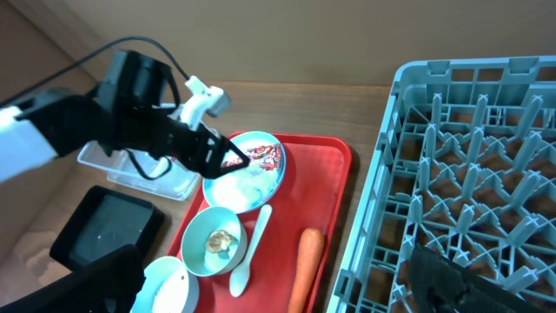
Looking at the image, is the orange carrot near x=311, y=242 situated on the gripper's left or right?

Right

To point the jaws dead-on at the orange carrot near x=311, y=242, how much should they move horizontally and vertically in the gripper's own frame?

5.1 cm to the right, 21.4 cm down

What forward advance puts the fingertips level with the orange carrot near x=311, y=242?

About 25.1 cm

